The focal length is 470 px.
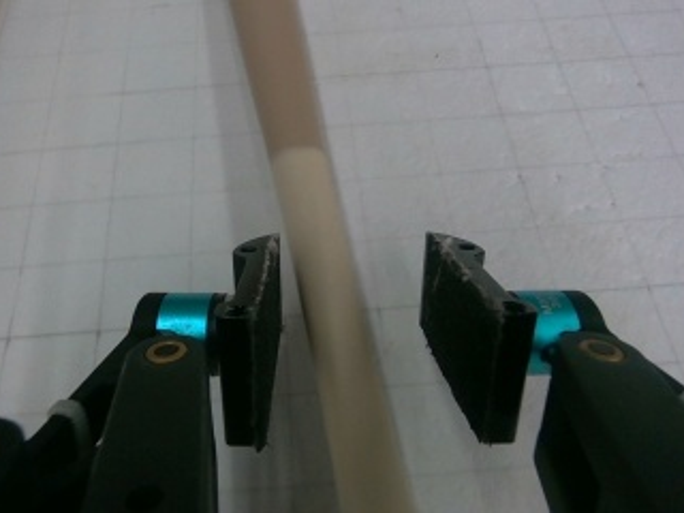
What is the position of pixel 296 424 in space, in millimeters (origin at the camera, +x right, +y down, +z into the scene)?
(-11, 39, 108)

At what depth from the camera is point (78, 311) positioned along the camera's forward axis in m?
0.116

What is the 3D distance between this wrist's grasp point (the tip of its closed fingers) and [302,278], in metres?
0.011

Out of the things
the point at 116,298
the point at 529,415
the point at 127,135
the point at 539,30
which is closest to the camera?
the point at 529,415

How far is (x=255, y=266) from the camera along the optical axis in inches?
3.33

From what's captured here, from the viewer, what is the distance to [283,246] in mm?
127

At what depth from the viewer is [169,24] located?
15.9 centimetres

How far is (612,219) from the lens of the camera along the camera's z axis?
0.135m

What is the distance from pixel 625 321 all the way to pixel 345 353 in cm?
7.2

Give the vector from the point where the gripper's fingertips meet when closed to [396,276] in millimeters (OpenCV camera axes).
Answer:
(14, -1, 12)

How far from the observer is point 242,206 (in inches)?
5.14

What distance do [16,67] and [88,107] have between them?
1.35 inches

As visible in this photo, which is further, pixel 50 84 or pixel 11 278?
pixel 50 84

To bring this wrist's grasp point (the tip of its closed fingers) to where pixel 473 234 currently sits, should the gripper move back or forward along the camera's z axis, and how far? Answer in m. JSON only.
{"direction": "forward", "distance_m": 0.018}

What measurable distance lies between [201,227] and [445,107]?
8.4 cm

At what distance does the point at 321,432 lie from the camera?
0.108 metres

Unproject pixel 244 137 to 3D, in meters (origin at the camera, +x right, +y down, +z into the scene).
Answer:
(-0.030, -0.036, 0.140)

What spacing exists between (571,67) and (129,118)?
14.4 cm

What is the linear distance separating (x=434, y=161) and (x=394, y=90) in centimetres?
2.9

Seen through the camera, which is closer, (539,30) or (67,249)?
(67,249)

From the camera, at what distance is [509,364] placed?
70 mm

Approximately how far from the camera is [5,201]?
0.127m

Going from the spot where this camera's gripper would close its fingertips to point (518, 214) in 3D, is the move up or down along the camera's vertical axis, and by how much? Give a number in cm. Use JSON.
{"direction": "up", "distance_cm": 1.8}

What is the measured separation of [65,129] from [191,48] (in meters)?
0.050

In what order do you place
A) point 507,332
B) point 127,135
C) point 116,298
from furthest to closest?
point 127,135 → point 116,298 → point 507,332

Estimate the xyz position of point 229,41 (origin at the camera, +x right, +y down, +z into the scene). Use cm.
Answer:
(-3.9, -7.4, 15.6)
